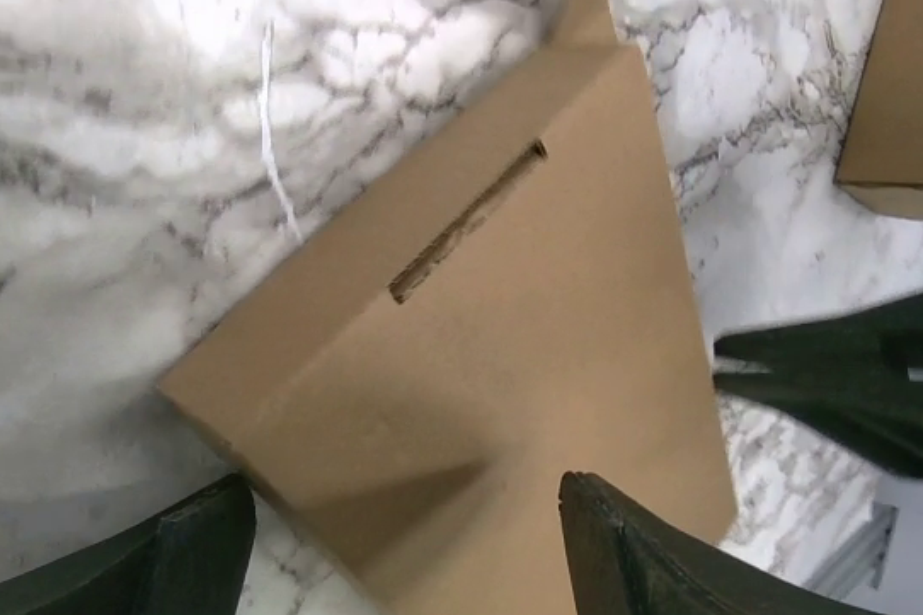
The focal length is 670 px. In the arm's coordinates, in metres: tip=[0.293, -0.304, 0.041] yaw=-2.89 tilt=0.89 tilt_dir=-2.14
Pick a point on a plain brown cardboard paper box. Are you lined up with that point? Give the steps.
Plain brown cardboard paper box: at (407, 404)
Spot straight below the gripper: (406, 487)
Gap right in the image: about -0.005 m
Gap up in the image: about 0.022 m
Image right, in the arm's axes = (cos(yaw), sin(yaw)) = (cos(-2.89), sin(-2.89)) = (-0.969, -0.249)
Image up, in the arm's axes = (-sin(yaw), cos(yaw)) = (0.249, -0.969)
Move = gap right * image right + gap up * image up = -0.005 * (-0.969, -0.249) + 0.022 * (0.249, -0.969) = (0.010, -0.020) m
Target = tip + move = (0.293, -0.304) + (0.010, -0.020) = (0.303, -0.324) m
Distance to move = sqrt(0.010^2 + (-0.020)^2) = 0.022 m
Lined up (within 0.02 m)? 0.022 >= 0.02, so no
